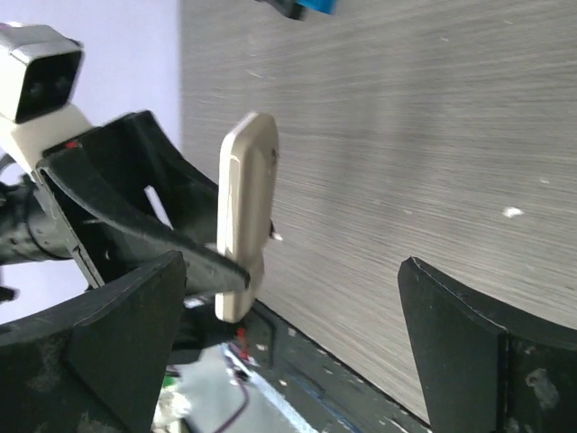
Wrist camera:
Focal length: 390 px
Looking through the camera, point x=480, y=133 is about 0.262 m away.
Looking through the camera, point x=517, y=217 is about 0.247 m away.
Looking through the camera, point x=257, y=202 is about 0.214 m away.
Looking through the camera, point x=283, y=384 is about 0.499 m away.
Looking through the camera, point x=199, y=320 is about 0.534 m away.
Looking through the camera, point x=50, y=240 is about 0.249 m away.
